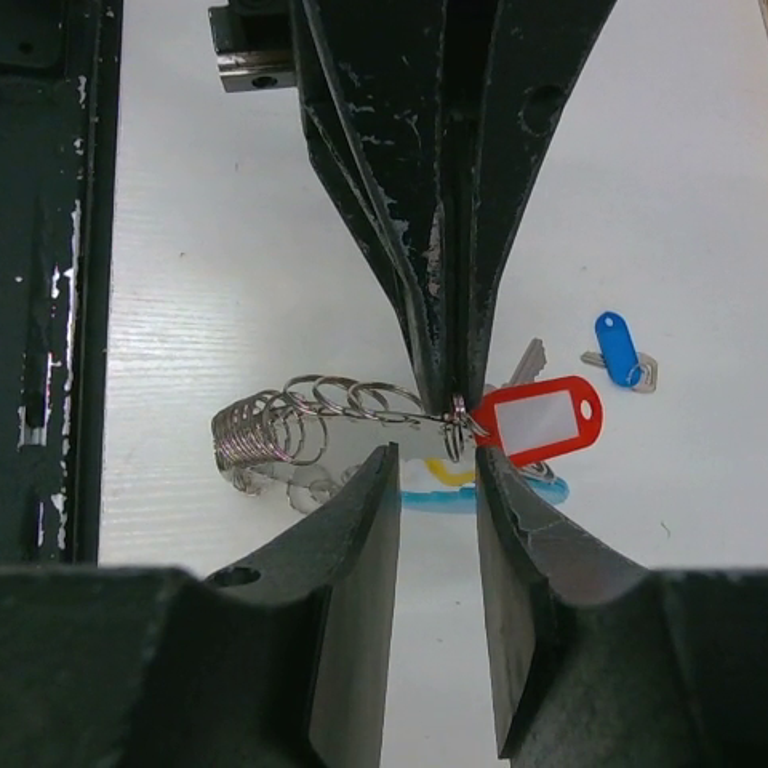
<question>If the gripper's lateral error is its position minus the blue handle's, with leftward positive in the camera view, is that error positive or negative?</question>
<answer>positive</answer>
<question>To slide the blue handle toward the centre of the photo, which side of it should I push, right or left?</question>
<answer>right</answer>
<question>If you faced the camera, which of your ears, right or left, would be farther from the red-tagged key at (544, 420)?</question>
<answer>right</answer>
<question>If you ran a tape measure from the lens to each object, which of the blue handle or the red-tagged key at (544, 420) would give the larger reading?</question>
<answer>the blue handle</answer>
